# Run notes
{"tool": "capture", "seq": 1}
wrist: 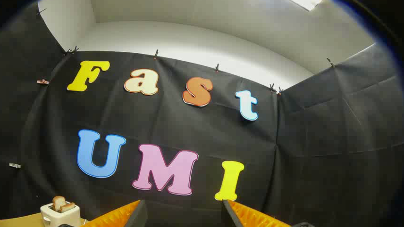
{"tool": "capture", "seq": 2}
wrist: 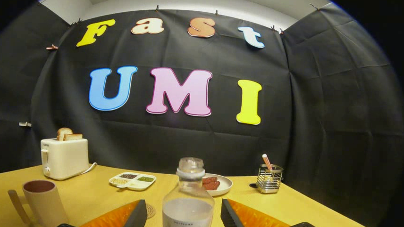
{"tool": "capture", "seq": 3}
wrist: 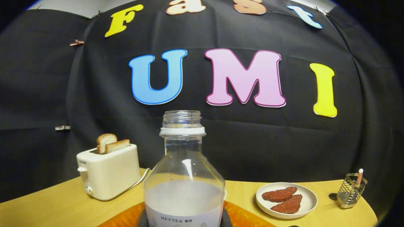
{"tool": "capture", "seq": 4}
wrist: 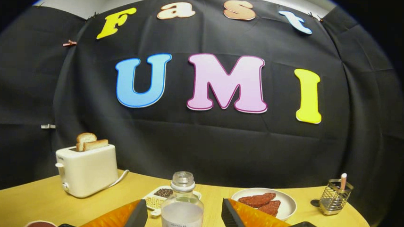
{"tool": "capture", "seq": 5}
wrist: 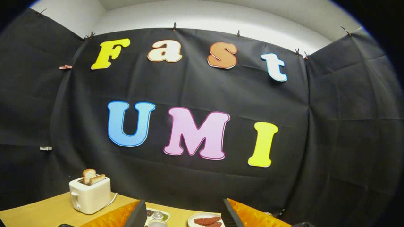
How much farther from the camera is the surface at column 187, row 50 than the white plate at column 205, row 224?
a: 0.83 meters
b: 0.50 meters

b

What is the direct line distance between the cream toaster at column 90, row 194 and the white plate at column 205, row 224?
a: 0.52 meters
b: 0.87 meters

a

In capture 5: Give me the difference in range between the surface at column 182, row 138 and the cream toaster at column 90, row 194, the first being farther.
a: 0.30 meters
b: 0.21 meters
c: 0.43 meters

c

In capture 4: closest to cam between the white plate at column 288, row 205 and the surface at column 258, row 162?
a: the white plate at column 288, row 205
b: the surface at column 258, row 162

a

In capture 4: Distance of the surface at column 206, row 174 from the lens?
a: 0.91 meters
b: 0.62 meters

b

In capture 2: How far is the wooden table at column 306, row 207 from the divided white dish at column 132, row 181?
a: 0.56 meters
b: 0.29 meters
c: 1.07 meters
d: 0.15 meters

a

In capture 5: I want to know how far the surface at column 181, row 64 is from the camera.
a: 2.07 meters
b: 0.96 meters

b

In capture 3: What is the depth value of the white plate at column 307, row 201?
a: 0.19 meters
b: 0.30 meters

b

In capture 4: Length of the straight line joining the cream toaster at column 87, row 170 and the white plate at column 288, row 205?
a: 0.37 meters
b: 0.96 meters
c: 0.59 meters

c

